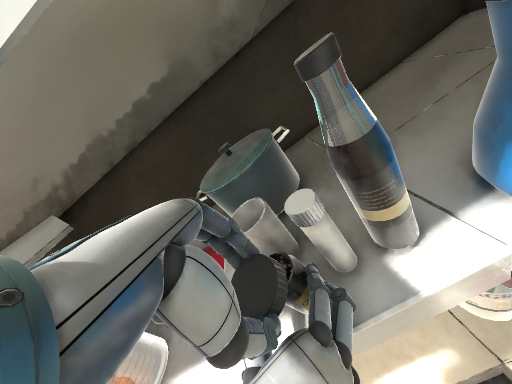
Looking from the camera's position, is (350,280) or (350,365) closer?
(350,365)

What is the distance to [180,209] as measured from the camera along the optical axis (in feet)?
0.328

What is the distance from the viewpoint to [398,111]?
1.290ft

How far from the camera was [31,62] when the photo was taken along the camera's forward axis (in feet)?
0.227

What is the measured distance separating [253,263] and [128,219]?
0.113 m

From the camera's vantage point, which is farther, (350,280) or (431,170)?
(431,170)

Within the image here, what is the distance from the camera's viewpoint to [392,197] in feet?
0.555

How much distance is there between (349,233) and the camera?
0.271m

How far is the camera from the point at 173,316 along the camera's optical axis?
7.0 centimetres

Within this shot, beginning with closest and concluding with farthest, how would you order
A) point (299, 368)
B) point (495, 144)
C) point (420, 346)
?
1. point (299, 368)
2. point (495, 144)
3. point (420, 346)

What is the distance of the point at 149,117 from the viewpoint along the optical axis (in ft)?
1.092

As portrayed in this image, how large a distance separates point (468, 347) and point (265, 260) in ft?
1.918

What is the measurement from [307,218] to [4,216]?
12.43 inches

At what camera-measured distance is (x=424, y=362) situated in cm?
42.2

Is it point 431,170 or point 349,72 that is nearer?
point 431,170

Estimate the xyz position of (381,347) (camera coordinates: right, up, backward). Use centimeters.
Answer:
(32.6, -40.4, -47.9)

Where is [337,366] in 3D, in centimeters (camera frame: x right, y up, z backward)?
(5.5, -11.8, -12.5)

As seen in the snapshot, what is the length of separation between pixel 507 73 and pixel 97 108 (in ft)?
1.052

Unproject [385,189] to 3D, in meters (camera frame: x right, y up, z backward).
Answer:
(0.115, 0.002, -0.164)

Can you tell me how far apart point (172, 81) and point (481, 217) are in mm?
390

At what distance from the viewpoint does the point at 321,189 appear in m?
0.373

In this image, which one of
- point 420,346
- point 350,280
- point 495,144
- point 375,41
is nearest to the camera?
point 495,144

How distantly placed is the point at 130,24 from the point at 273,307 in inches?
7.50
